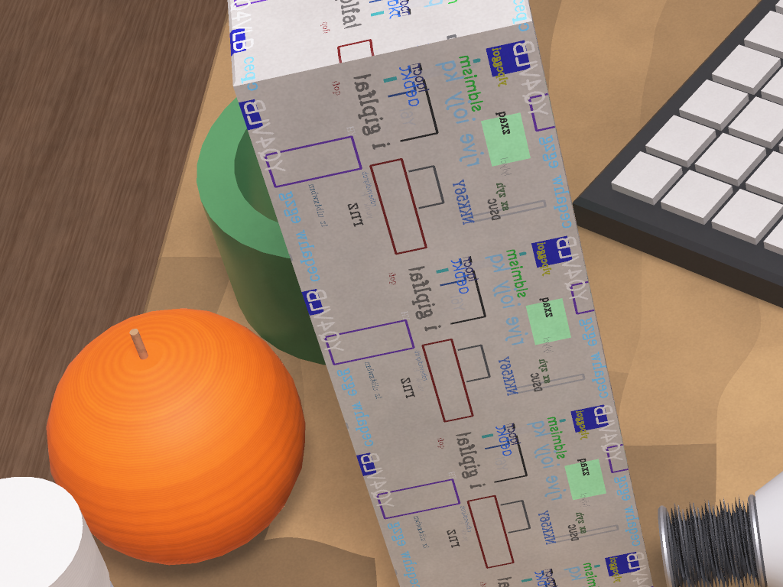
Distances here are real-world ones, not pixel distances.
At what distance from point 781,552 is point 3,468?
139.3 cm

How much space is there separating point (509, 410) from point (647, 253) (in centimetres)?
16.2

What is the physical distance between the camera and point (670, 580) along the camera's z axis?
643 millimetres

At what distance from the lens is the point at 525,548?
0.659 m

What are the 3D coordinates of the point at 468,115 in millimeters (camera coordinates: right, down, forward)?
(17, -40, 550)

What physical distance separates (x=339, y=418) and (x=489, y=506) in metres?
0.113

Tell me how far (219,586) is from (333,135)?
0.675 feet

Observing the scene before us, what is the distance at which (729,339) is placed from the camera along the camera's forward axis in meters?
0.739

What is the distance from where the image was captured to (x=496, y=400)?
24.31 inches

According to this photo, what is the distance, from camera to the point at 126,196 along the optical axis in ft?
7.092

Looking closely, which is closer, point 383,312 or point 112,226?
point 383,312

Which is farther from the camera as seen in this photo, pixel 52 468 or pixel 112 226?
pixel 112 226

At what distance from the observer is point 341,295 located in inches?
23.10

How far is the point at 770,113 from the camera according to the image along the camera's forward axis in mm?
780

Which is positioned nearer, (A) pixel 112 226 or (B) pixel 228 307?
(B) pixel 228 307

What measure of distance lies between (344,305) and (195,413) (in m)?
0.102

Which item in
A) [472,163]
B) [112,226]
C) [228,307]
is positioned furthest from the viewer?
[112,226]

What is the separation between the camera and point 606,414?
2.050 feet

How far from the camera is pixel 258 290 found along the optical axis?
0.757 m

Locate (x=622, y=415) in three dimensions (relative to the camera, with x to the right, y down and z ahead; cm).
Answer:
(6.9, 3.6, 72.7)

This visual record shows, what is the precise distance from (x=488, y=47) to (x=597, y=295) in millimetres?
237

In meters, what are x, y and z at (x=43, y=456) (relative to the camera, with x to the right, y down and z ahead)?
(-0.279, 0.131, 1.962)

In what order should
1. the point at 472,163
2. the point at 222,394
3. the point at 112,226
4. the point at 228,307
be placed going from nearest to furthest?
the point at 472,163 → the point at 222,394 → the point at 228,307 → the point at 112,226
